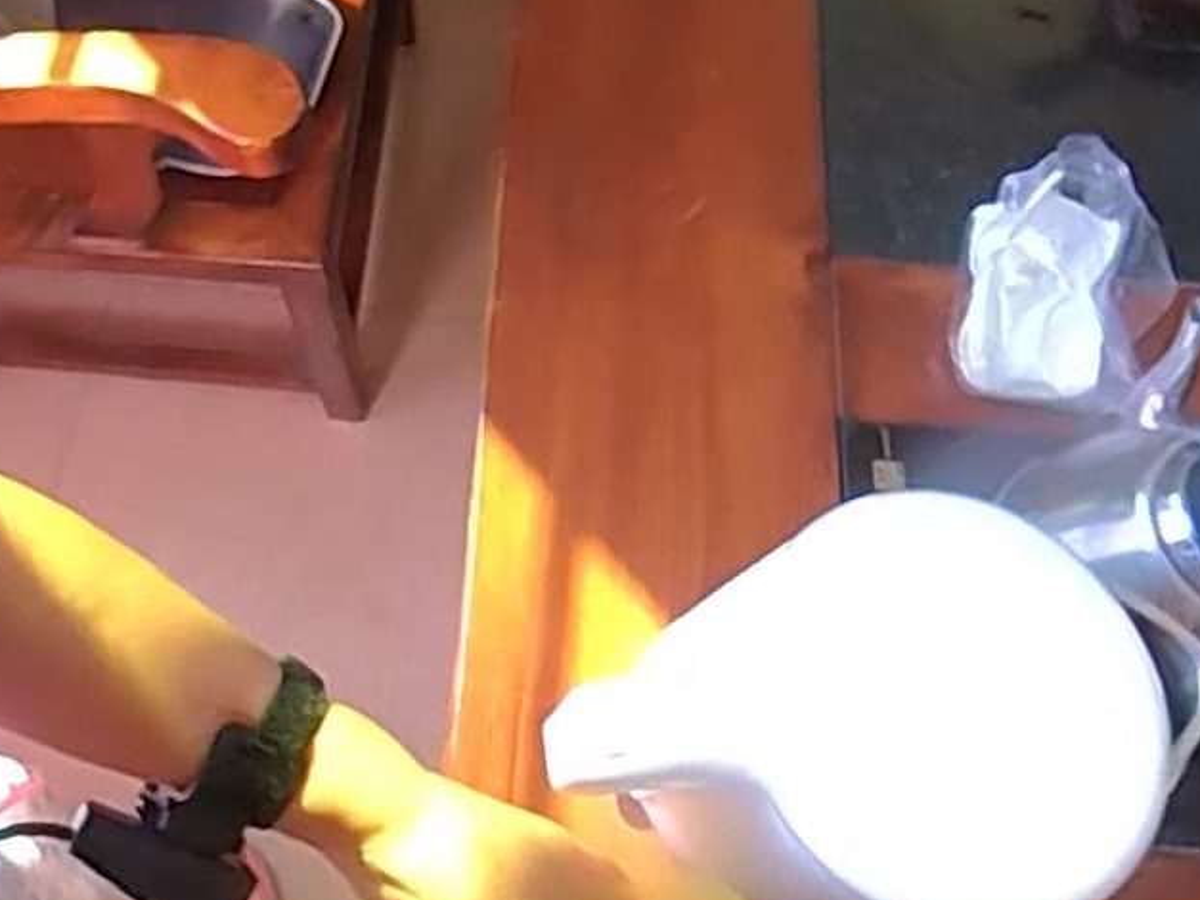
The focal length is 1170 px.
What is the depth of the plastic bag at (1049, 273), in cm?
65.3
